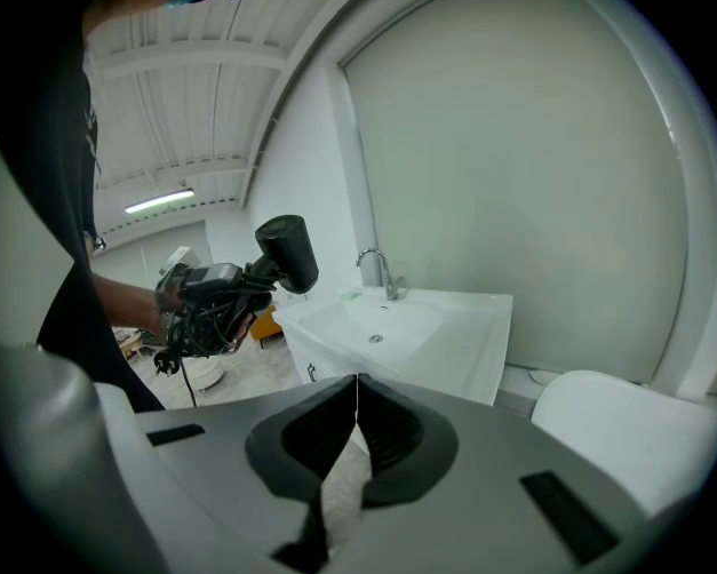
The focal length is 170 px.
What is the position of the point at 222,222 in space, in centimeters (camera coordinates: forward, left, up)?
(354.2, 340.2, 161.4)

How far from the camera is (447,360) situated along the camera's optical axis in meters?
0.365

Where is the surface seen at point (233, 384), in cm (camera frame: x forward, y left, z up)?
(139.6, 126.3, -98.7)

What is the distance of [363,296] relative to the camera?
95.6cm

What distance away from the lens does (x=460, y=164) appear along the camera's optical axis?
57.1 centimetres

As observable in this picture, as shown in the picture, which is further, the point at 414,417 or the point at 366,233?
the point at 366,233

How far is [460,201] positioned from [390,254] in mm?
477

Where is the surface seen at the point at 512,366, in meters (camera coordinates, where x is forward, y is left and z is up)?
(0.589, -0.703, -0.364)

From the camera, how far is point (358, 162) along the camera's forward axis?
0.915 metres

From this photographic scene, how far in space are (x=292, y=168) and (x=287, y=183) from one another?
0.177m

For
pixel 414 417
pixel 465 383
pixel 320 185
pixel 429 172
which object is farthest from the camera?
pixel 320 185

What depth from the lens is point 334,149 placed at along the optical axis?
87.5 centimetres

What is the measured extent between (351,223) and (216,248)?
172.10 inches

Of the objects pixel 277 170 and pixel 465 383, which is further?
pixel 277 170

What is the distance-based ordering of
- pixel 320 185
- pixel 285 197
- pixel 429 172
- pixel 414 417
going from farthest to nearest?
pixel 285 197, pixel 320 185, pixel 429 172, pixel 414 417

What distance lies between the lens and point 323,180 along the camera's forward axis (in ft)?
3.411

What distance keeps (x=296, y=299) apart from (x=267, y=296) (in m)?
1.638

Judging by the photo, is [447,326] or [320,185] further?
[320,185]

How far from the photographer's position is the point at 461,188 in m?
0.606

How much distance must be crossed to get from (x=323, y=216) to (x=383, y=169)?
0.515 m

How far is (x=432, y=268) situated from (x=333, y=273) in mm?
701

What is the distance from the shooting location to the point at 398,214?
2.895ft

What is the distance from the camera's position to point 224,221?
140.56 inches
